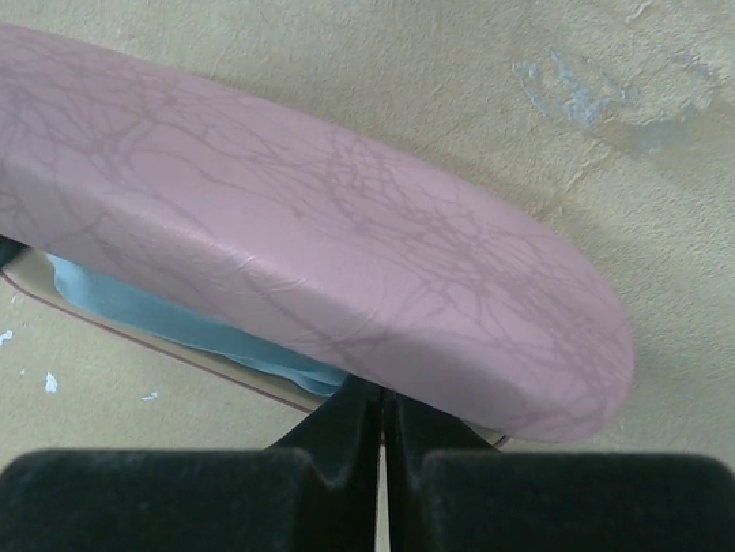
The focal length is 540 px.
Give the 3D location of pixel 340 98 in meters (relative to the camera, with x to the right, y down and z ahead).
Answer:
(-0.007, -0.047, 0.145)

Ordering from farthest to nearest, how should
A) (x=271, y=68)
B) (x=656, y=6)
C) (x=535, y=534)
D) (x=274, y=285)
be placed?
(x=271, y=68) > (x=656, y=6) > (x=274, y=285) > (x=535, y=534)

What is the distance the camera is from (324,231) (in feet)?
0.24

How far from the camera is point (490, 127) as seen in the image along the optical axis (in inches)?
5.44

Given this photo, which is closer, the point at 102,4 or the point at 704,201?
the point at 704,201

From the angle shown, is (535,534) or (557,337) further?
(557,337)

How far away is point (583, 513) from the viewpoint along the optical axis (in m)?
0.03

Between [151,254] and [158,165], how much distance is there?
0.01 meters

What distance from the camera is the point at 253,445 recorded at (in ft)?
0.55

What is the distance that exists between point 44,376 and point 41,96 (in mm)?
130

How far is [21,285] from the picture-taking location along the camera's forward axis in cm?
17.7

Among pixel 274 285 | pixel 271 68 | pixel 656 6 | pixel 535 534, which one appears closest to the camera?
pixel 535 534

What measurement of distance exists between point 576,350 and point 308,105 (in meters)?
0.10

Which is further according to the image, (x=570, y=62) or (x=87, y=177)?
(x=570, y=62)

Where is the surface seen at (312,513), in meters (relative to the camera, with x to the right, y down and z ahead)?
(-0.004, 0.018, 0.040)

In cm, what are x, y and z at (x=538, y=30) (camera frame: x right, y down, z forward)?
(4.2, -6.0, 13.2)

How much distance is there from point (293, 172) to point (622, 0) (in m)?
0.10

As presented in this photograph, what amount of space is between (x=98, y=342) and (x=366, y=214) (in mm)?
132

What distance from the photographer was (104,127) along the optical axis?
80 millimetres

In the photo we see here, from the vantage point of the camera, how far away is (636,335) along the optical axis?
138 millimetres

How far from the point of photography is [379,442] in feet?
0.27

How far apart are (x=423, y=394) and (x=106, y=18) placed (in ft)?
0.48

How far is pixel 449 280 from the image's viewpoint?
7.4 cm
